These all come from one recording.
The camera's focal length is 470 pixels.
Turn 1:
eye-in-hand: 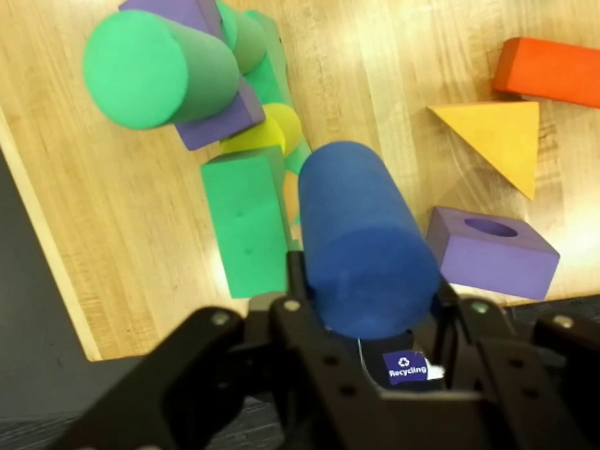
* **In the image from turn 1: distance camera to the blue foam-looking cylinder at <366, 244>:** 139 mm.
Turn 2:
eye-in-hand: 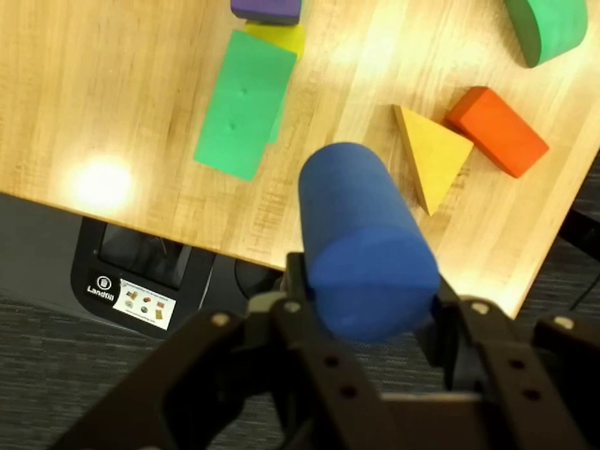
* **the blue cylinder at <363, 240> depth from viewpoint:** 139 mm.
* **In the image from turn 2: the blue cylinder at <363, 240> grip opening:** 36 mm.
